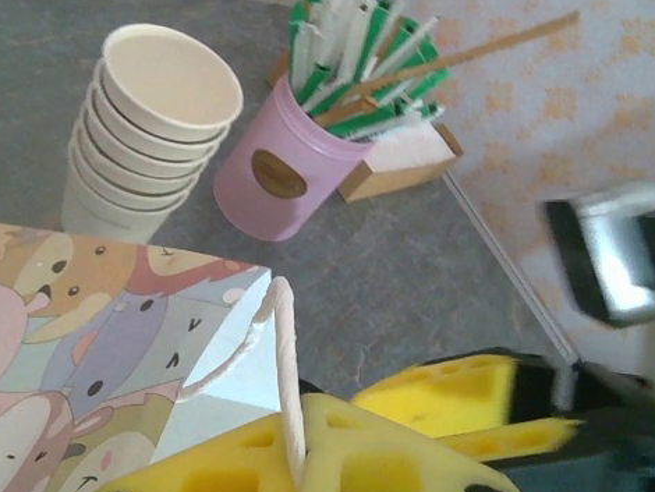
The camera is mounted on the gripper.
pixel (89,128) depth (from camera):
13 inches
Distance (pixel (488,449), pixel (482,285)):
24 inches
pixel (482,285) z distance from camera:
29 inches
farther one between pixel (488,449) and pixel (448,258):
pixel (448,258)
